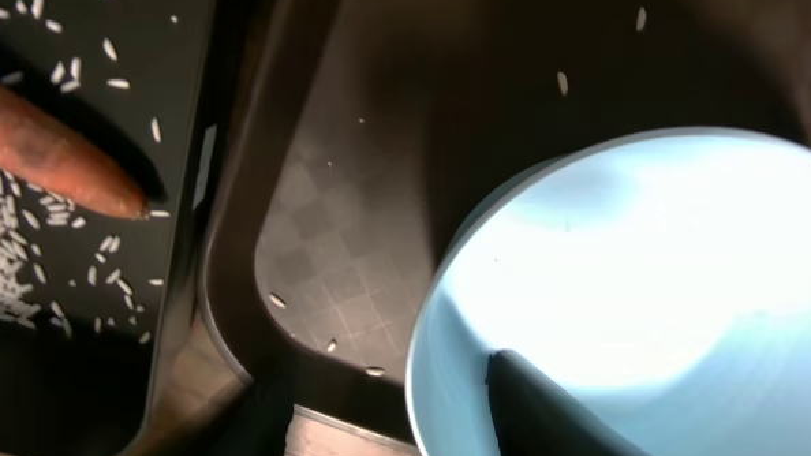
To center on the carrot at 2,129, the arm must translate left.
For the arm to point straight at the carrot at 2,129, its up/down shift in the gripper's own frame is 41mm up.
